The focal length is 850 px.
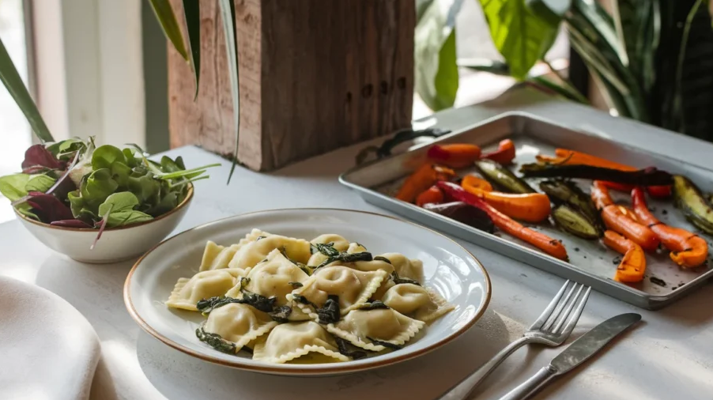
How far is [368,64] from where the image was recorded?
1.46m

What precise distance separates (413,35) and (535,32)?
472 mm

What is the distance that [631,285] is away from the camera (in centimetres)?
103

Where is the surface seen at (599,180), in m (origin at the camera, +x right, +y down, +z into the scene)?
(0.38, -0.03, 1.32)

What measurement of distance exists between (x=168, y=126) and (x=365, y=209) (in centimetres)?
80

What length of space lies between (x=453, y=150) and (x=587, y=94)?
151cm

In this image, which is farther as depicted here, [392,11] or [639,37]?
[639,37]

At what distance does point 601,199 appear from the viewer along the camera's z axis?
1254 millimetres

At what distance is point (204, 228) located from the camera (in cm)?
105

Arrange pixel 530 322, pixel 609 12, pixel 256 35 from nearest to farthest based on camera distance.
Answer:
pixel 530 322 < pixel 256 35 < pixel 609 12

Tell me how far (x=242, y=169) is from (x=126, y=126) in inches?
21.5

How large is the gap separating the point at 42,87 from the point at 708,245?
1.29 metres

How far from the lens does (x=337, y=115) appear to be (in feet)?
4.75

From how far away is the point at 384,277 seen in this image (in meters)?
0.90

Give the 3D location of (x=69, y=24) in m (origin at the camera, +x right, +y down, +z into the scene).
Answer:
(-0.56, -0.34, 1.66)

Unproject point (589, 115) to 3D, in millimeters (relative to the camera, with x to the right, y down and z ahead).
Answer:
(465, -170, 1695)

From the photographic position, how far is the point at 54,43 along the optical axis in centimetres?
167

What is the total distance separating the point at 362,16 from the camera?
4.67ft

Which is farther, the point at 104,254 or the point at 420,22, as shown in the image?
the point at 420,22

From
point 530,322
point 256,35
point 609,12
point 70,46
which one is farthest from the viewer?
point 609,12

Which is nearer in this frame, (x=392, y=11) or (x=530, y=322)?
(x=530, y=322)

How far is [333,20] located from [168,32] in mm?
470

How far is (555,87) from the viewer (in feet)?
7.03
